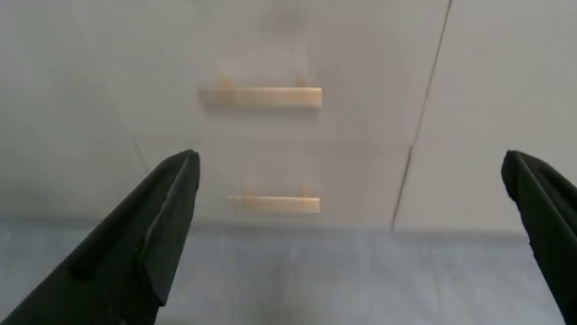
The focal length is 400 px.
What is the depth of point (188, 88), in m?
0.512
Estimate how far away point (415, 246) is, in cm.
76.8
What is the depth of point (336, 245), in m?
0.768
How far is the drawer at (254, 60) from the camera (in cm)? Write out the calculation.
Physical span ~ 39.9 cm
Edges: (95, 55), (431, 66)
Apparent span = sqrt((431 - 95)**2 + (66 - 55)**2) = 336 px
Distance from the camera = focal length * physical span / apparent span = 400 * 39.9 / 336 = 47.5 cm
